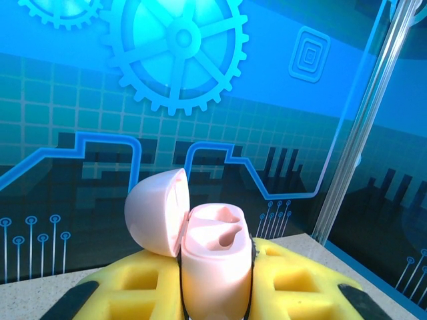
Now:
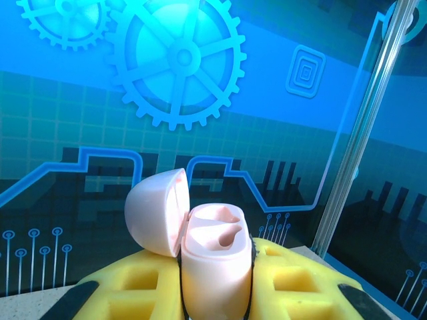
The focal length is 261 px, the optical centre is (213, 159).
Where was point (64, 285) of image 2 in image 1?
[63, 272]
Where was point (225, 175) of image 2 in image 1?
[225, 161]
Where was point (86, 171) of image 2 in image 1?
[83, 157]
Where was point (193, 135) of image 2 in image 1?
[193, 120]
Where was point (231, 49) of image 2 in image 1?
[233, 29]
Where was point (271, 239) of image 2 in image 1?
[272, 227]
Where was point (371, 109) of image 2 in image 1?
[375, 95]
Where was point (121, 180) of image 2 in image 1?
[119, 166]
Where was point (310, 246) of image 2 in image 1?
[311, 233]
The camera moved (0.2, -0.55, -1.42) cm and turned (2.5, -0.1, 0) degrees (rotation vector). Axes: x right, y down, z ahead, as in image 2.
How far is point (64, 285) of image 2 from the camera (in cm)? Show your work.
Same point in image 1: (63, 272)
Lens distortion: small
Without the rotation = (63, 272) rotated by (-2.5, 0.1, 0) degrees = (61, 286)
Shift in x = 61 - 64 = -3 px, too small to triangulate
Depth by eye ≈ 52.7 cm
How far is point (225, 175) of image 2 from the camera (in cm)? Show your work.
Same point in image 1: (225, 161)
Lens distortion: small
Without the rotation = (225, 161) rotated by (-2.5, 0.1, 0) degrees = (225, 172)
Shift in y = 172 - 175 = -3 px, too small to triangulate
Depth by eye ≈ 64.2 cm
